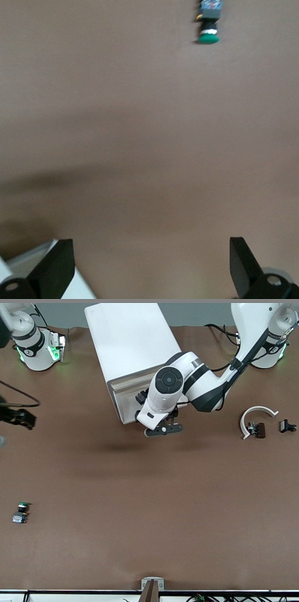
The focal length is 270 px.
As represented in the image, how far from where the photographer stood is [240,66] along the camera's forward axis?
1.650 ft

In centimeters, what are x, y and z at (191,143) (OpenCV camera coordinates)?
(8.8, -1.4, 54.4)

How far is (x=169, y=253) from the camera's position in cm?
61.6

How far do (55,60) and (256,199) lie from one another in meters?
0.505

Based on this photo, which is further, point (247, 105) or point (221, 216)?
point (221, 216)

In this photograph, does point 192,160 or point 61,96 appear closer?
point 61,96

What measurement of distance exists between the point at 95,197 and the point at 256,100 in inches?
15.41

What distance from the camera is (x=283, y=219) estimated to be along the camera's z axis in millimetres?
595

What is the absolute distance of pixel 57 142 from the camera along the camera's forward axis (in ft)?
1.777

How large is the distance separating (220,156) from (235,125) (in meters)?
0.073

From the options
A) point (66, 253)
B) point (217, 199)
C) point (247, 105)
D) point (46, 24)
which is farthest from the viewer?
point (217, 199)

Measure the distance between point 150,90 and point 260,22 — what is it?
0.801 feet

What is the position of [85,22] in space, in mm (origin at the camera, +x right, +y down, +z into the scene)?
(-115, -228, 482)

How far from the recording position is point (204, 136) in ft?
1.773

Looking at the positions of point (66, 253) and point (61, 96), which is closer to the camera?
point (66, 253)

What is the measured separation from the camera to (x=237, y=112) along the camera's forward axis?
1.729 feet

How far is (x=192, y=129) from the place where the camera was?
0.537 meters

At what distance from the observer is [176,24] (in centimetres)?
48.3

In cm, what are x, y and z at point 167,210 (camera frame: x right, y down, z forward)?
(3.9, 13.3, 58.5)

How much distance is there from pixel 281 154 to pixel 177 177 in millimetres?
229

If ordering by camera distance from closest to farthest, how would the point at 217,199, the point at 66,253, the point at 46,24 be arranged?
the point at 66,253 < the point at 46,24 < the point at 217,199

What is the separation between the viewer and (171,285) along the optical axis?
64.0 centimetres

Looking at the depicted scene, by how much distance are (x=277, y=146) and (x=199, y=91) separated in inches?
8.19
